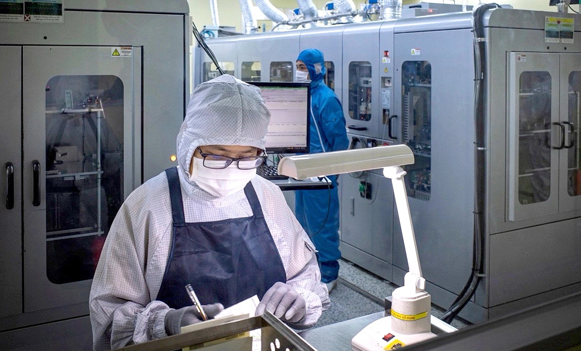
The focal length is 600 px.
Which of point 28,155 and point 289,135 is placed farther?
point 289,135

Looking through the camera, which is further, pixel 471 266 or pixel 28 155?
pixel 471 266

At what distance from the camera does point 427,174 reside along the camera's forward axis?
3.59 meters

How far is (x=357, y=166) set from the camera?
908 millimetres

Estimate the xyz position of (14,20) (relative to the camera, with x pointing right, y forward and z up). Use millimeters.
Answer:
(-977, 2129, 550)

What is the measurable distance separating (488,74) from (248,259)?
2026 millimetres

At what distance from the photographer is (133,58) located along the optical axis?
2.35m

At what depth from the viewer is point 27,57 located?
218cm

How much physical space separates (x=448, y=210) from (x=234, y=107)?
214 cm

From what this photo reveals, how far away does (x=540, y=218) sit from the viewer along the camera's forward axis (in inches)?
135

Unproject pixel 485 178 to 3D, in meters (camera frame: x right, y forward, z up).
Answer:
(1.04, 3.19, -0.01)

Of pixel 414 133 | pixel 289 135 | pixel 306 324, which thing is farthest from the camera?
pixel 414 133

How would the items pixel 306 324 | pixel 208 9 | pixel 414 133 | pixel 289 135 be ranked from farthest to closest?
pixel 208 9 > pixel 414 133 > pixel 289 135 > pixel 306 324

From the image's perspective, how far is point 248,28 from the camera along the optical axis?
555cm

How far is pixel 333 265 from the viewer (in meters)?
3.86

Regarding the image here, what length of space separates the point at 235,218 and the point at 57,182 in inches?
40.8

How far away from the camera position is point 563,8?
3.53 metres

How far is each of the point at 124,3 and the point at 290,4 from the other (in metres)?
3.95

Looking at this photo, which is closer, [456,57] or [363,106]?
[456,57]

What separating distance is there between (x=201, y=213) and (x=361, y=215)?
2647 mm

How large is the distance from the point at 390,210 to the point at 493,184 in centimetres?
81

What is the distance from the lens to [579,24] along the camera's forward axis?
137 inches

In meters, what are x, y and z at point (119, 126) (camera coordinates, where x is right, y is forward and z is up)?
(-0.68, 2.39, 0.19)
